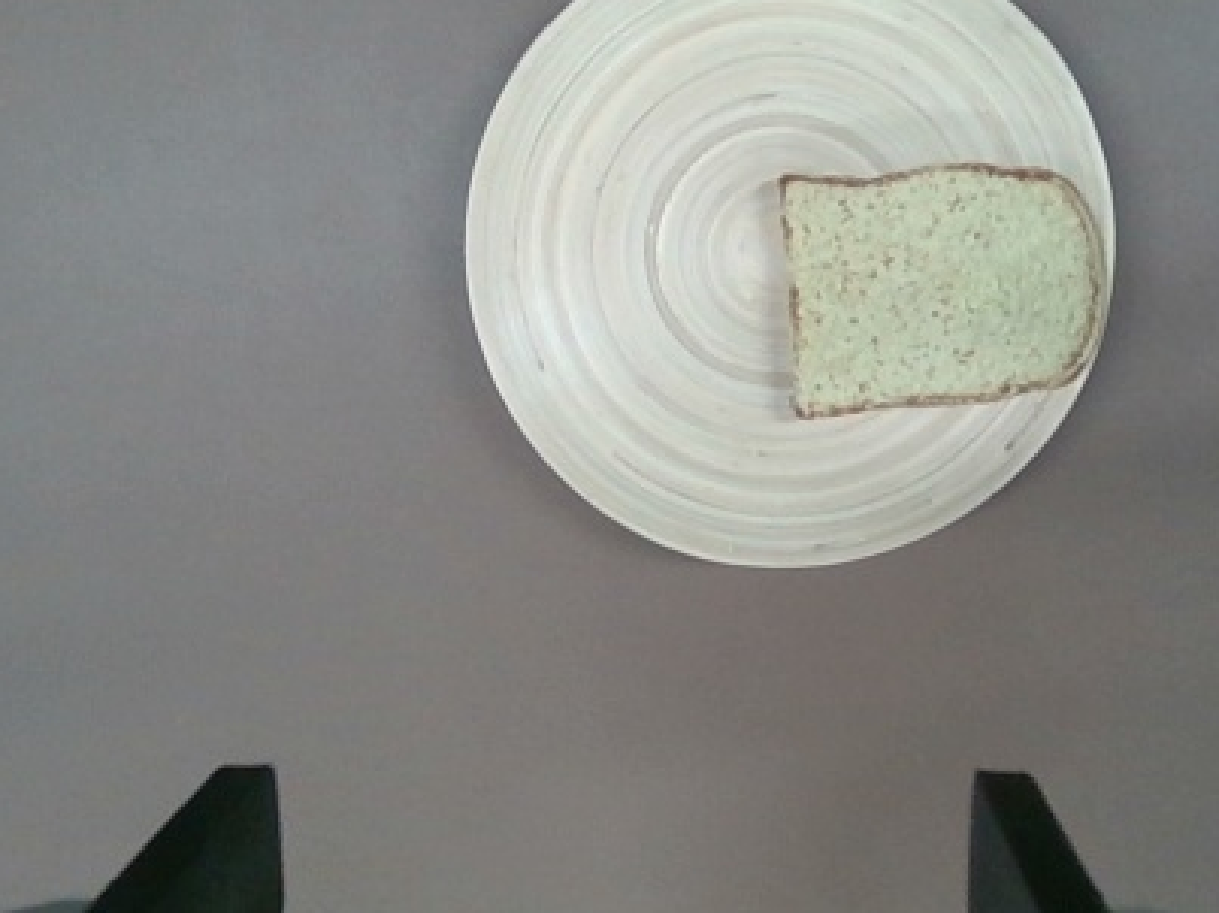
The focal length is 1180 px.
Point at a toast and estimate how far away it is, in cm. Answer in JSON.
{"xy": [948, 291], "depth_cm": 54.7}
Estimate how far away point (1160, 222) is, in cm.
57.7
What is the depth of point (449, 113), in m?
0.58
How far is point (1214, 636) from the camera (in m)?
0.60
